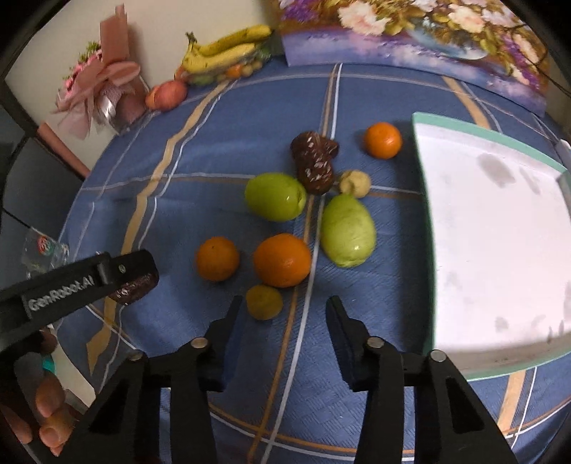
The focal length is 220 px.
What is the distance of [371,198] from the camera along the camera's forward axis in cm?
17.1

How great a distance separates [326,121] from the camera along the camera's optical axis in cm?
21.9

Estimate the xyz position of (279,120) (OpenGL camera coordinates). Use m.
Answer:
(-0.006, 0.153, -0.239)

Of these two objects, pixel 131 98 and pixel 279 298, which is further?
pixel 131 98

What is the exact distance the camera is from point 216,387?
0.064 meters

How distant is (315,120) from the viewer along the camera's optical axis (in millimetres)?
224

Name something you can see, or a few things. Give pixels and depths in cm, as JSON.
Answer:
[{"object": "pale small fruit", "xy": [354, 182], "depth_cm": 16.0}, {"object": "small yellow fruit", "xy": [263, 301], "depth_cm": 14.1}]

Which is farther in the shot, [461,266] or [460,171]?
[460,171]

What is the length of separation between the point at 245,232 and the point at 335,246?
3.33 inches

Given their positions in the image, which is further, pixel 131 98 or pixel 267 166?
pixel 131 98

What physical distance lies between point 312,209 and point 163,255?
15.6 centimetres

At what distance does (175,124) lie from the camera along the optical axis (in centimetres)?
32.1

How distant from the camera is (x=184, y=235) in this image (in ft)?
0.674

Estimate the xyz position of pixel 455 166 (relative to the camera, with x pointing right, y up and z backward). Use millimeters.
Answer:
(170, 77, -158)

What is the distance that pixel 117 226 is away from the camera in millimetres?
249

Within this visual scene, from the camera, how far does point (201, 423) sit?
4.1cm

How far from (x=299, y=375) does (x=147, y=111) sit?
0.634 meters

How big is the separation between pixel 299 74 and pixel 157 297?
38.7 cm
